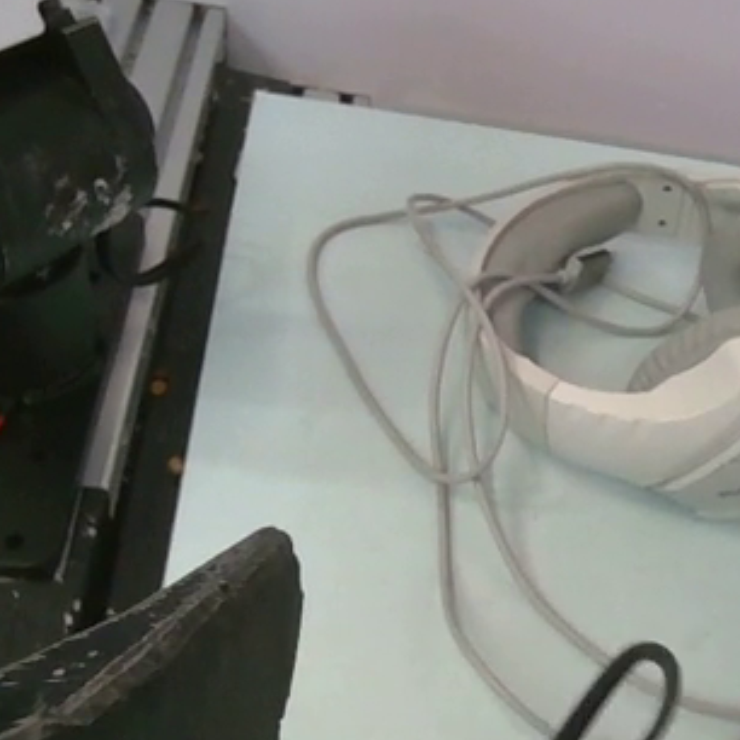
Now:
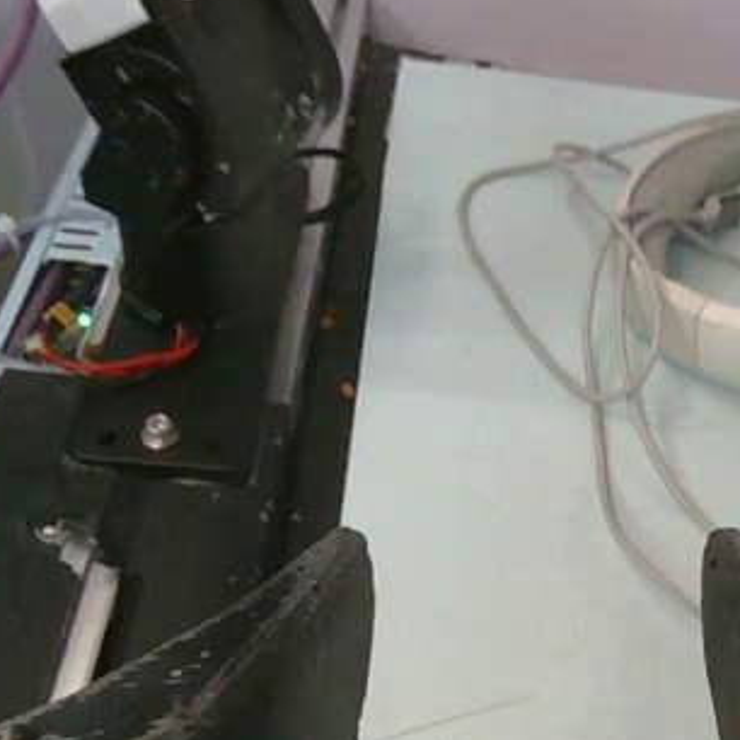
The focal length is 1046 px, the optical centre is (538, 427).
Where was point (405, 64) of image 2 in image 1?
[259, 96]
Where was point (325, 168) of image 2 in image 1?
[162, 219]
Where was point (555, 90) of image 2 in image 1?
[418, 131]
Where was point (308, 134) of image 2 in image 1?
[110, 215]
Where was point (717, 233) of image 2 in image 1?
[577, 293]
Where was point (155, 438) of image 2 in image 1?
out of view
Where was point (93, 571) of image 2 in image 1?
out of view
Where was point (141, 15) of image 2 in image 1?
out of view
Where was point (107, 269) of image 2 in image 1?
out of view
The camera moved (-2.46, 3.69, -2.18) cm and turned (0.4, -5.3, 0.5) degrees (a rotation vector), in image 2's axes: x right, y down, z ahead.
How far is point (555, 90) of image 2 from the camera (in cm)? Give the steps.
Same point in image 1: (418, 131)
Lens distortion: small
With the camera's turn undone = (418, 131) rotated by (-0.4, 5.3, -0.5) degrees = (513, 141)
Shift in y = 141 - 90 = 51 px
Pixels from centre = 141 - 427 = -286 px
Depth = (focal length * move down - pixels from centre * move ahead) / shift = (1046 * 3.69 - (-286) * (-2.18)) / 51 = (3859.74 - 623.48) / 51 = 3236.26 / 51 = 63.5 cm
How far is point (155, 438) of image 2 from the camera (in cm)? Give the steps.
Same point in image 1: out of view, so can't triangulate
Depth by eye ~ 40.4 cm
